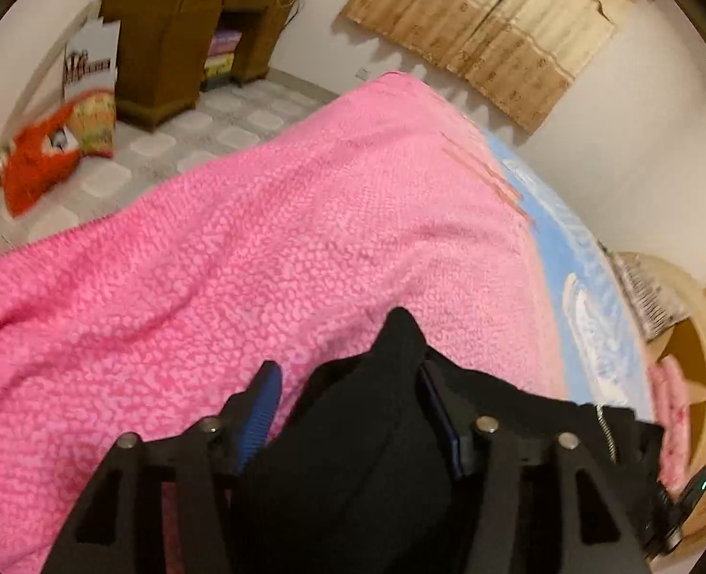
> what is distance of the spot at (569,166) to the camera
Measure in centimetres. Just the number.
154
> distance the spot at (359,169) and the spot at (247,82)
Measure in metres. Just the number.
1.80
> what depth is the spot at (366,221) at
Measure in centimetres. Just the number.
22
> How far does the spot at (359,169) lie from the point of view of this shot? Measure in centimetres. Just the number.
27
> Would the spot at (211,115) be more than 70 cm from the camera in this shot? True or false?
true
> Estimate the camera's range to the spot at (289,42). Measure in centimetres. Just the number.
141
